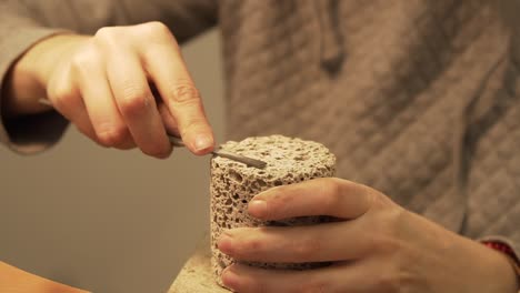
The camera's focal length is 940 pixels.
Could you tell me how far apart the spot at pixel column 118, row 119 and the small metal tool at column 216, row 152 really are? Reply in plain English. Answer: My estimate is 7.6 centimeters.
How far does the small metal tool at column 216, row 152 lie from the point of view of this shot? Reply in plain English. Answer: I'd estimate 56.0 centimeters.
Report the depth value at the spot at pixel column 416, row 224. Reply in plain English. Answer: It's about 57.6 centimeters away.
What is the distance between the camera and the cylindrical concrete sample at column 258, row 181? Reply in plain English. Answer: Estimated at 53.4 centimeters.
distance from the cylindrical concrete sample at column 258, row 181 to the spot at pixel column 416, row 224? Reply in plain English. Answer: They're about 10.9 centimeters apart.
